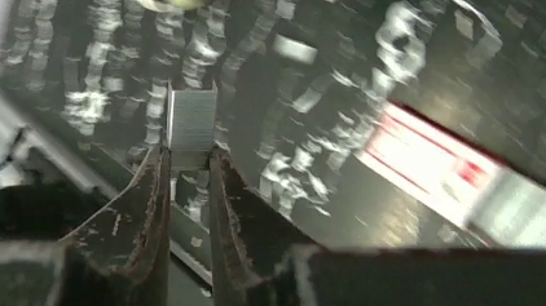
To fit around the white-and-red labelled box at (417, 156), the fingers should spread 0.039 m.
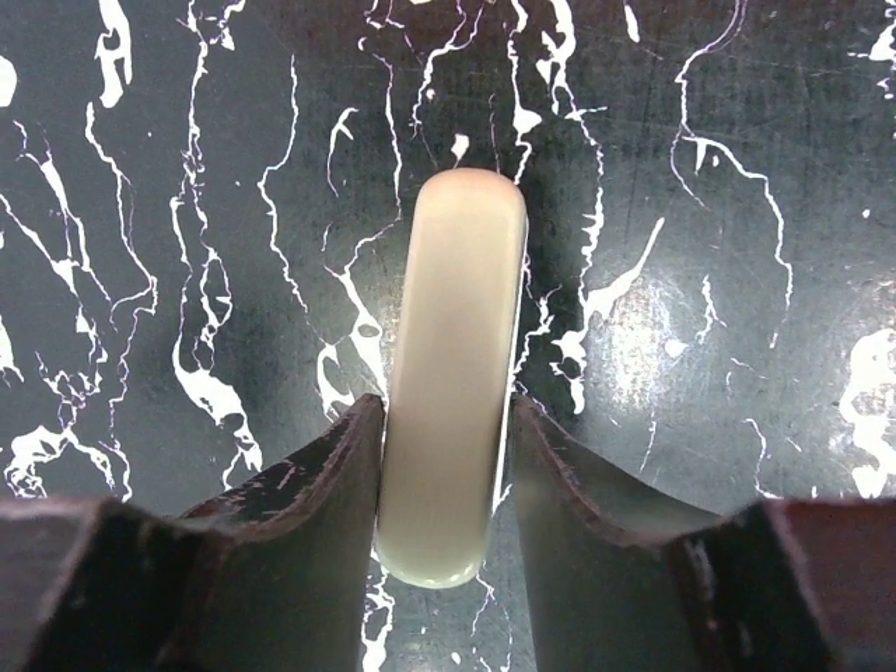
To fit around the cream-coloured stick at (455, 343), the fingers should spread 0.028 m.
